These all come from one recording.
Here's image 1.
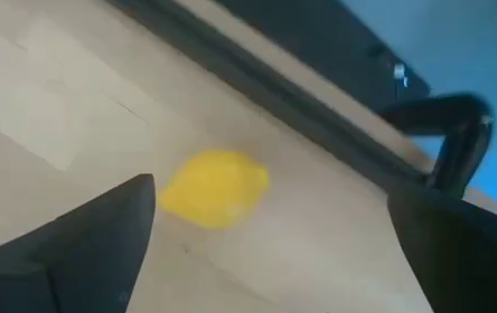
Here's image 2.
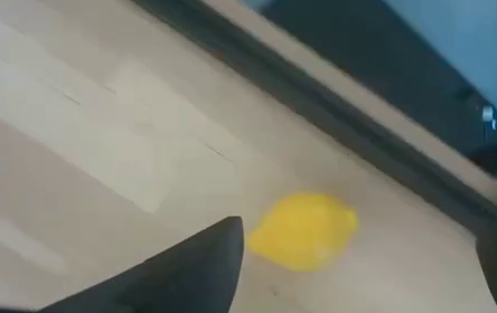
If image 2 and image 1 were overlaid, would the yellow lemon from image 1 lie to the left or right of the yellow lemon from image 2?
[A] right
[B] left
B

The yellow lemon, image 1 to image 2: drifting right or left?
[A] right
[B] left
A

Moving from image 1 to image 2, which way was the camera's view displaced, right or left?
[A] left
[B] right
A

